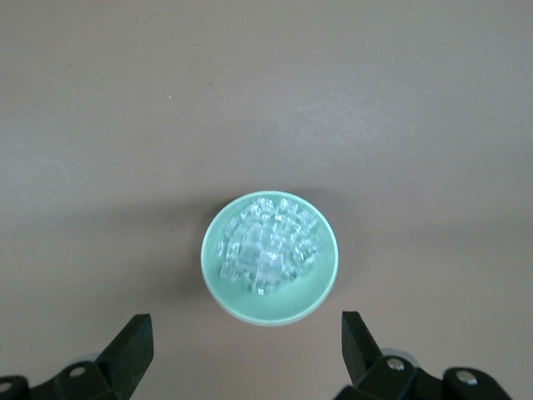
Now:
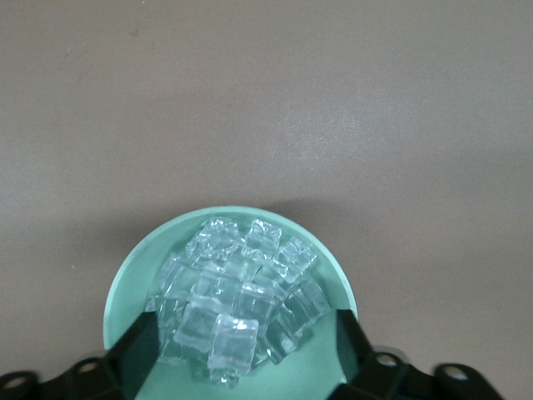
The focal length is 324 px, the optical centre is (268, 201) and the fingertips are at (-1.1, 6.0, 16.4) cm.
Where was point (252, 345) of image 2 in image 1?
[279, 269]
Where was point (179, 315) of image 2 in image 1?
[237, 251]
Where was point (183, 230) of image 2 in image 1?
[241, 204]
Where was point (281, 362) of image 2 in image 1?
[295, 279]
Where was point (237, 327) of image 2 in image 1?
[271, 259]
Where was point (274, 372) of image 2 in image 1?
[291, 285]
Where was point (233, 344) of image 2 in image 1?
[268, 268]
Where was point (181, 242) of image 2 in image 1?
[238, 210]
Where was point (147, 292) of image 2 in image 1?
[218, 238]
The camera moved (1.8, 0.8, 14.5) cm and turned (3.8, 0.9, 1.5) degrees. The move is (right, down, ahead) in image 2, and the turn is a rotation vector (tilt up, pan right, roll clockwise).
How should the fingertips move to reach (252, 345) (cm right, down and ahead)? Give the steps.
Same point in image 1: (279, 269)
Lens distortion: small
Without the rotation = (279, 269) rotated by (-3.8, -0.9, -1.5) degrees = (276, 291)
Parallax in y = 291 - 345 = -54 px
Pixels from centre = 291 - 201 = 90 px
Depth = (focal length × move down - pixels from centre × move ahead) / parallax = (324 × 0.8 - 90 × 14.5) / (-54) = (259.2 - 1305) / (-54) = -1045.8 / (-54) = 19.4 cm
Right of the camera = (x - centre x) × depth / focal length = (252 - 268) × 19.4 / 324 = -1.0 cm
Down from the camera = (y - centre y) × depth / focal length = (345 - 201) × 19.4 / 324 = 8.6 cm
From the fingertips = (right, down, depth) - fingertips = (-1.0, 8.6, 19.4) - (-1.1, 6.0, 16.4) = (0.1, 2.6, 3.0) cm
Between the fingers? no
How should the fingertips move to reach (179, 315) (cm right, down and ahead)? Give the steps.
Same point in image 1: (237, 251)
Lens distortion: small
Without the rotation = (237, 251) rotated by (-3.8, -0.9, -1.5) degrees = (233, 274)
Parallax in x = 233 - 179 = 54 px
Pixels from centre = 233 - 268 = -35 px
Depth = (focal length × move right - pixels from centre × move ahead) / parallax = (324 × 1.8 - (-35) × 14.5) / 54 = (583.2 - (-507.5)) / 54 = 1090.7 / 54 = 20.2 cm
Right of the camera = (x - centre x) × depth / focal length = (179 - 268) × 20.2 / 324 = -5.5 cm
Down from the camera = (y - centre y) × depth / focal length = (315 - 201) × 20.2 / 324 = 7.1 cm
From the fingertips = (right, down, depth) - fingertips = (-5.5, 7.1, 20.2) - (-1.1, 6.0, 16.4) = (-4.4, 1.1, 3.8) cm
Between the fingers? no
